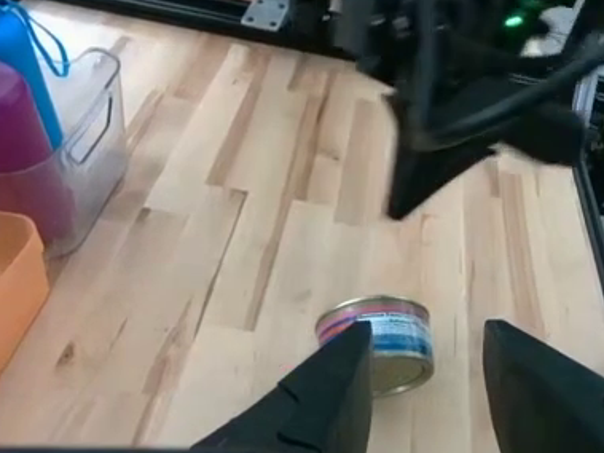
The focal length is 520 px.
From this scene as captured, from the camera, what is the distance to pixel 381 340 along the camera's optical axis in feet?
1.08

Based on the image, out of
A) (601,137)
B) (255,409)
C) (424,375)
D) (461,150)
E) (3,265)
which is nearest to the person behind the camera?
(255,409)

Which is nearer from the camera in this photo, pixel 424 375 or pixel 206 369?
pixel 424 375

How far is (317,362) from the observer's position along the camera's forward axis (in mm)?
83

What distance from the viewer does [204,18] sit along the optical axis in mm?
718

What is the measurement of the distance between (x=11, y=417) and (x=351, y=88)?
1.620 feet

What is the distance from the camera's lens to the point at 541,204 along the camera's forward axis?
54.6 centimetres

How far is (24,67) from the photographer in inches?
17.34

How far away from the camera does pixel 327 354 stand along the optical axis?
0.282 ft

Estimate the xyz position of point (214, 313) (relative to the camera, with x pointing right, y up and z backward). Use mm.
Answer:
(-69, -71, -433)

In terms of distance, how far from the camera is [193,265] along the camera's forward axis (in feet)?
1.53

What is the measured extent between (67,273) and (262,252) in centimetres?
15.6

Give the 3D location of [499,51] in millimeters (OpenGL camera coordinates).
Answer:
(108, 96, -273)

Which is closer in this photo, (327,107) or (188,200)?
(188,200)

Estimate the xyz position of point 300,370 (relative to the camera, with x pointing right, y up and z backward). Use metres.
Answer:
(0.000, -0.023, -0.081)

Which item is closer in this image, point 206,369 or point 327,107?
point 206,369

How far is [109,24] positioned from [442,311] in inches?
22.27

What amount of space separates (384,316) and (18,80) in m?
0.30

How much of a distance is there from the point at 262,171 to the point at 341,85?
0.20 meters

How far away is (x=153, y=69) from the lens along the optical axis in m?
0.66

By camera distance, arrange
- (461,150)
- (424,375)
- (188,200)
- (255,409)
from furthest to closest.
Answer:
(188,200) > (424,375) > (461,150) > (255,409)

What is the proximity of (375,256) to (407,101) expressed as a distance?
20.2 cm

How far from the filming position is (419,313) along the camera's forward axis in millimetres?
352
